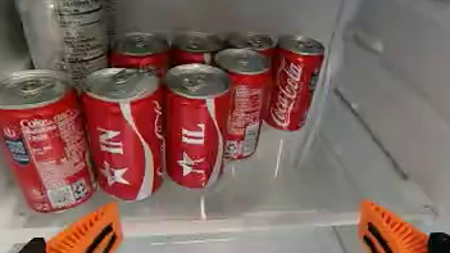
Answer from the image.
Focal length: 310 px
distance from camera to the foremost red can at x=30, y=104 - 19.6 centimetres
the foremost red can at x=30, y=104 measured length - 11.1 centimetres
